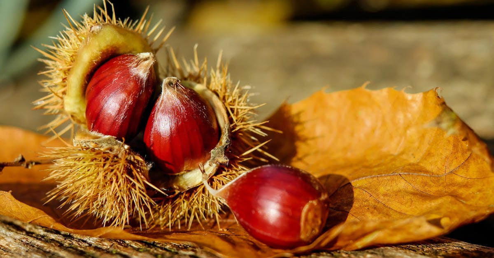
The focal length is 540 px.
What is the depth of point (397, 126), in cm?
18.2
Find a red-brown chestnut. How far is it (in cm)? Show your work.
Position in the image: (277, 204)
Endpoints: (203, 182), (325, 218)
Span in the image = √((325 - 203)² + (218 - 182)²) = 127 px
Actual span ≈ 3.5 cm
Depth = focal length · actual span / span in the image = 540 · 3.5 / 127 = 14.9 cm
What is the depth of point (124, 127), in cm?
16.7
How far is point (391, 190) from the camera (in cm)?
16.3
